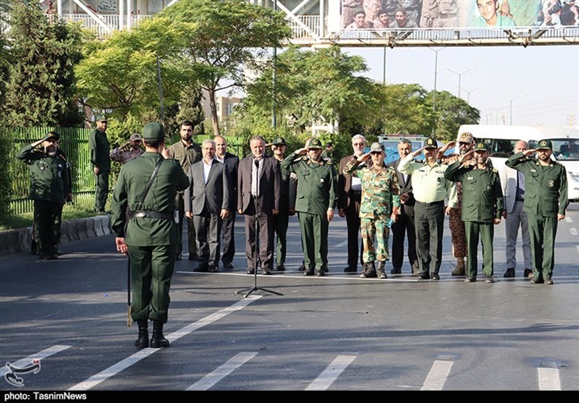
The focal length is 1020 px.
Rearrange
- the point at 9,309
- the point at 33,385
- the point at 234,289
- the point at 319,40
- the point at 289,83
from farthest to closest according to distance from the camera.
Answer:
the point at 319,40 > the point at 289,83 > the point at 234,289 > the point at 9,309 > the point at 33,385

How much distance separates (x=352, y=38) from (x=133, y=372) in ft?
152

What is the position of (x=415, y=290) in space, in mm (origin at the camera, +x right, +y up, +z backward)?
(1644, -1159, -13242)

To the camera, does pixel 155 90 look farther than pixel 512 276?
Yes

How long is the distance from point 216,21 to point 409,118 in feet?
129

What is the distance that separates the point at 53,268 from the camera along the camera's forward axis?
47.0 ft

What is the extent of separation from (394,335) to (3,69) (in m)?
19.0

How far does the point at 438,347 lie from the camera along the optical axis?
9.29 meters

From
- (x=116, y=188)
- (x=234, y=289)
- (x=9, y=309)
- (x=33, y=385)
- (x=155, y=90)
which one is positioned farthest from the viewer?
(x=155, y=90)

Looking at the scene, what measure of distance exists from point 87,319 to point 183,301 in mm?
1649

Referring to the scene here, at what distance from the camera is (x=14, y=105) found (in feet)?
77.0

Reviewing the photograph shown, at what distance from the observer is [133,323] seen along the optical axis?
1013cm

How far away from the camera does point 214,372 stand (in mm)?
7887

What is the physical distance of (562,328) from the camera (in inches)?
420

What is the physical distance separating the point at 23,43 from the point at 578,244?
42.5 ft

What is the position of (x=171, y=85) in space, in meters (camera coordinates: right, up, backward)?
(-3.74, 3.66, -32.12)

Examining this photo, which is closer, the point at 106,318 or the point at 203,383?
the point at 203,383

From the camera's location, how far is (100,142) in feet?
66.2

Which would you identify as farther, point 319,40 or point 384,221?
point 319,40

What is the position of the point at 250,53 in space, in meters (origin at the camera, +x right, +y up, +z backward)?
(-1.58, 6.01, -41.41)

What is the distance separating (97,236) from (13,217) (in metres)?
2.06

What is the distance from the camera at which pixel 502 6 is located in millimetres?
50594

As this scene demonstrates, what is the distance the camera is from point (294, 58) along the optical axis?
51.6 metres
